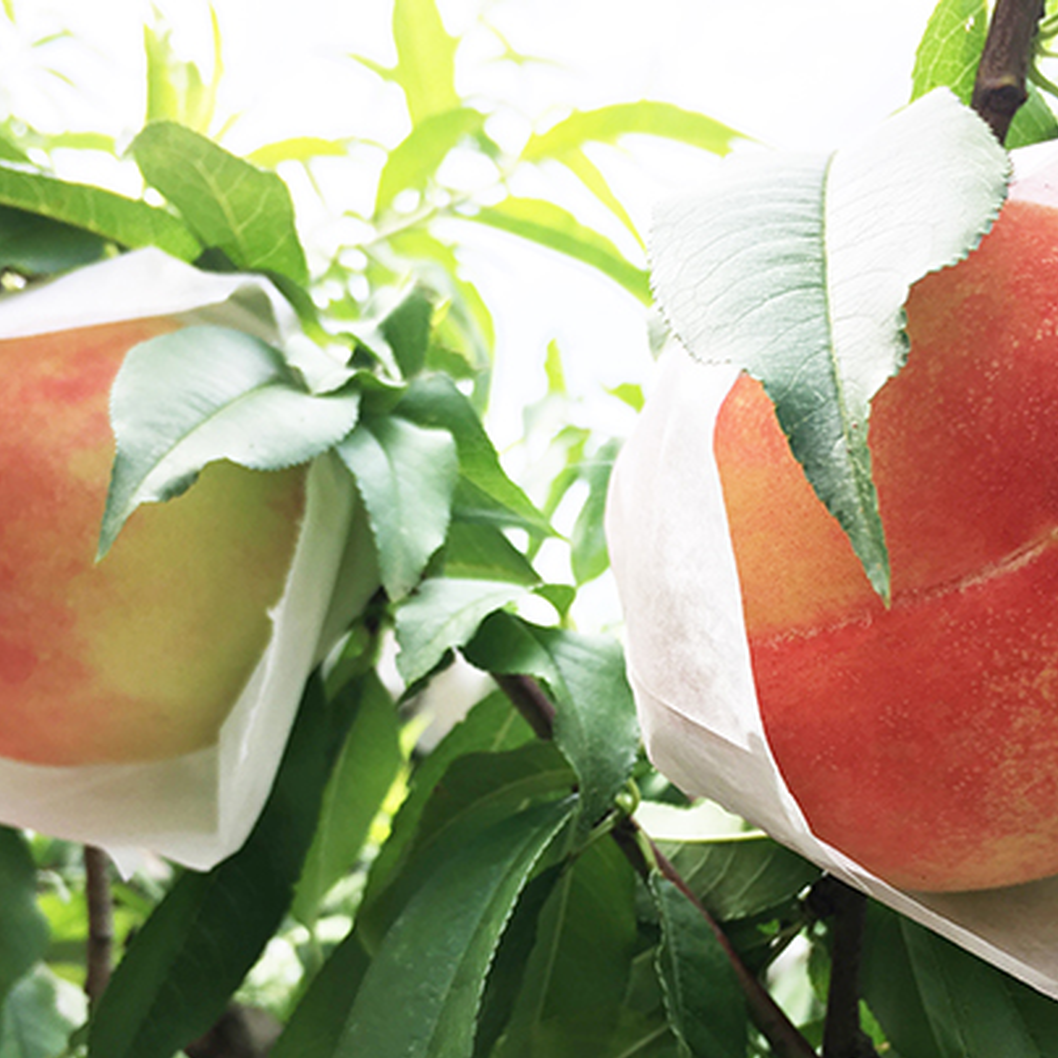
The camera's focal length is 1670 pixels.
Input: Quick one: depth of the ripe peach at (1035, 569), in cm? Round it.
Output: Maybe 20 cm.
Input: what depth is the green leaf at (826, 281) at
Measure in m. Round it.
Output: I'd say 0.19 m.
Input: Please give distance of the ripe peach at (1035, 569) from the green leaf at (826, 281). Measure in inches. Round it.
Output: Around 2 in.
